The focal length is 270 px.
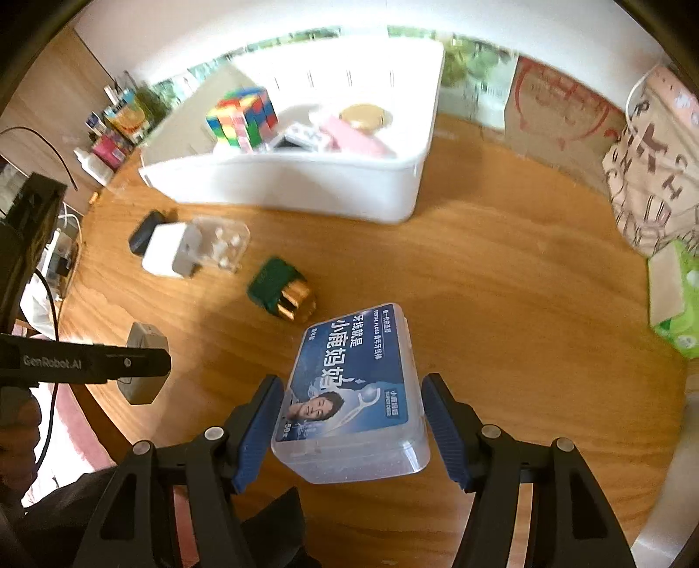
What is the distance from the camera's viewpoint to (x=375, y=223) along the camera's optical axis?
0.226 meters

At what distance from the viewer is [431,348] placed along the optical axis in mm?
194

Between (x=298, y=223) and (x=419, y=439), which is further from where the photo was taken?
(x=298, y=223)

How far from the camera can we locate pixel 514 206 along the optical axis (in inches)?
8.39

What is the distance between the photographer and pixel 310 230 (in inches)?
9.18

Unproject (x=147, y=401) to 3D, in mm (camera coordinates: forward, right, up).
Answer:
(148, -153, -68)

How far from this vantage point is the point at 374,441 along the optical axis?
0.086 meters

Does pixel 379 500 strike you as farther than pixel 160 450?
Yes

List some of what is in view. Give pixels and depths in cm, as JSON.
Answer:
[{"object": "floss box", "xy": [352, 393], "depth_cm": 10.3}, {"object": "cube", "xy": [243, 116], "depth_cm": 20.5}, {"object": "bin", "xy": [306, 184], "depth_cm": 18.8}, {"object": "counter", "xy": [503, 306], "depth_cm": 19.3}]

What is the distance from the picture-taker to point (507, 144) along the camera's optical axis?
0.231 metres

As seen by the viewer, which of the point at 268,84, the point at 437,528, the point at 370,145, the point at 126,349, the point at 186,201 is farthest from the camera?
the point at 268,84

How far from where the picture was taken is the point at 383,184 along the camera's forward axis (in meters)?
0.165

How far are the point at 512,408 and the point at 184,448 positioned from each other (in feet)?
0.685

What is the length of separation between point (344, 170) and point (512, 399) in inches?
8.09

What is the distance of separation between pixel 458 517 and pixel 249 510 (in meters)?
0.178

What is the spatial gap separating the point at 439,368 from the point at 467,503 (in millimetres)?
116

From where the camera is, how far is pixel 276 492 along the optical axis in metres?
0.180

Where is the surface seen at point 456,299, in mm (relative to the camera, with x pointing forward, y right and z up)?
(201, 80, 8)
